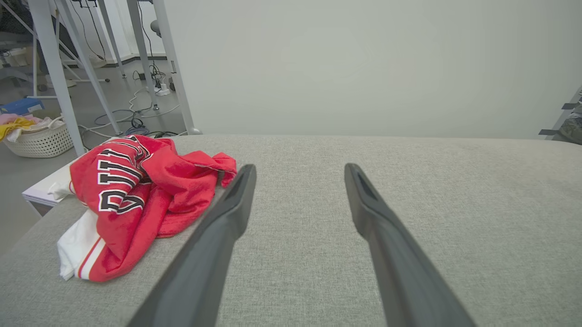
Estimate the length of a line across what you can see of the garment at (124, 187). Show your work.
Physical size: about 13.1 cm
Edges: (94, 148), (162, 237)
Size in pixels = sqrt((162 - 94)^2 + (237 - 148)^2) = 112 px
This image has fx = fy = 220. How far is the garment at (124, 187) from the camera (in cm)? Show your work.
Depth = focal length * physical size / size in pixels = 220 * 13.1 / 112 = 25.7 cm
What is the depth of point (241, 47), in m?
0.581
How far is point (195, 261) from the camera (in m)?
0.062
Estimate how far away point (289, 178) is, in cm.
33.1
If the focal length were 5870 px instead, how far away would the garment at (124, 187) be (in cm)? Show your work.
Depth = focal length * physical size / size in pixels = 5870 * 13.1 / 112 = 686.6 cm
